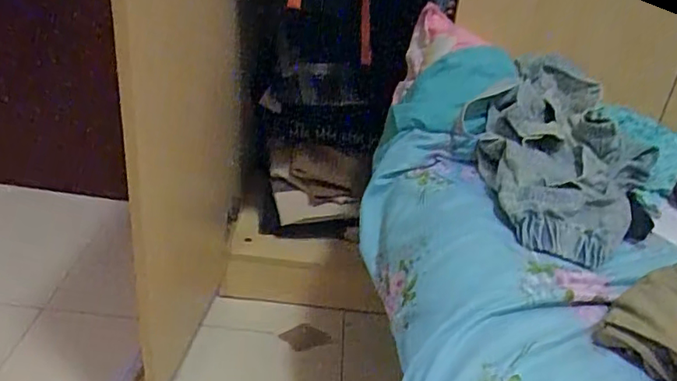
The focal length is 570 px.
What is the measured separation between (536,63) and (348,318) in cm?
61.3

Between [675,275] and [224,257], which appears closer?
[675,275]

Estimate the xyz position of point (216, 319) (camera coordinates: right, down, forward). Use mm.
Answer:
(-237, 251, 1117)

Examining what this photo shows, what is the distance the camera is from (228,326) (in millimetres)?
1111

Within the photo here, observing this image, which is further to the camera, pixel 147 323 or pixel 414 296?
pixel 147 323

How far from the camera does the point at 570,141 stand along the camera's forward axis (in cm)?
77.3

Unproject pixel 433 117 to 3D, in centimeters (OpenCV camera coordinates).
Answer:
(12.7, -9.8, 76.6)

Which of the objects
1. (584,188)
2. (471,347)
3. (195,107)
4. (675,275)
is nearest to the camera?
(471,347)

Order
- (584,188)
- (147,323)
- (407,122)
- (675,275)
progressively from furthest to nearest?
(147,323) > (407,122) > (584,188) > (675,275)

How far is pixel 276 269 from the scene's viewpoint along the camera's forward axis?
118.0cm

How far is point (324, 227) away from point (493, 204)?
54.1cm

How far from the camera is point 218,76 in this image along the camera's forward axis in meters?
0.916

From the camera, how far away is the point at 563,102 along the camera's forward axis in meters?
0.868

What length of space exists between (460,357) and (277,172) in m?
0.780

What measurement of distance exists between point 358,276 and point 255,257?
21.4 centimetres

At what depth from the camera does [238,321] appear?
1.124 m

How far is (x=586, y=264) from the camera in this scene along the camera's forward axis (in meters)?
0.611

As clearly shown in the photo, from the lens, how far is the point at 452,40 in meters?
0.819

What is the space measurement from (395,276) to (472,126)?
23.8 cm

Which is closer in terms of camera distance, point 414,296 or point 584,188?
point 414,296

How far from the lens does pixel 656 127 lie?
87.3 cm

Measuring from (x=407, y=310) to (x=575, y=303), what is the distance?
16.0 cm

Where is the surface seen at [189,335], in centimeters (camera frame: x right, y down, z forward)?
(-28.7, 27.9, 110.4)
